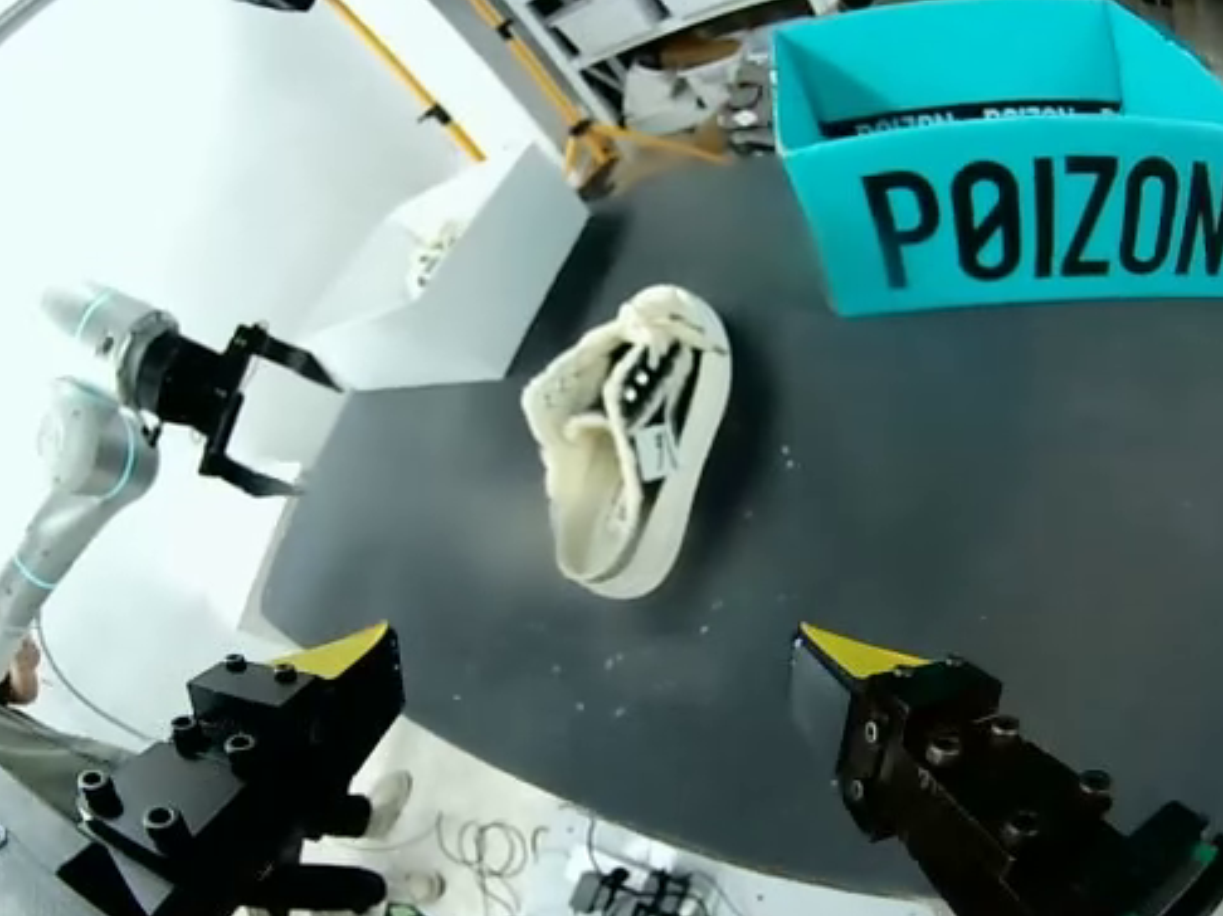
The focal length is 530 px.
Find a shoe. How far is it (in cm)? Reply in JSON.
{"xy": [627, 434], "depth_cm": 33.8}
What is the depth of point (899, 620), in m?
0.258
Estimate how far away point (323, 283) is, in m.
1.574
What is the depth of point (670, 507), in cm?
36.2
